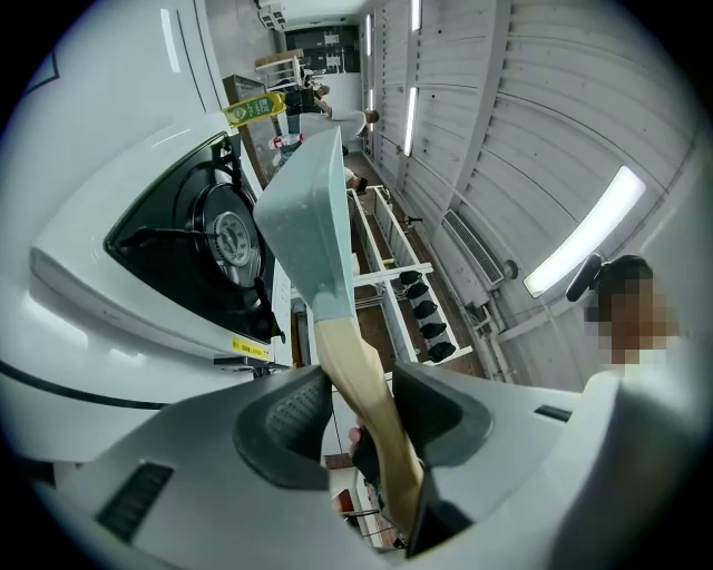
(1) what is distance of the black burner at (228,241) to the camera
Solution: ~165mm.
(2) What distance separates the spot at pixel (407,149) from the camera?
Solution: ~2515mm.
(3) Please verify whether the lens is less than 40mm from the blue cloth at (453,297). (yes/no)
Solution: No blue cloth in view.
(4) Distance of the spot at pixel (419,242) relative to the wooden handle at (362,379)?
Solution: ~3178mm.
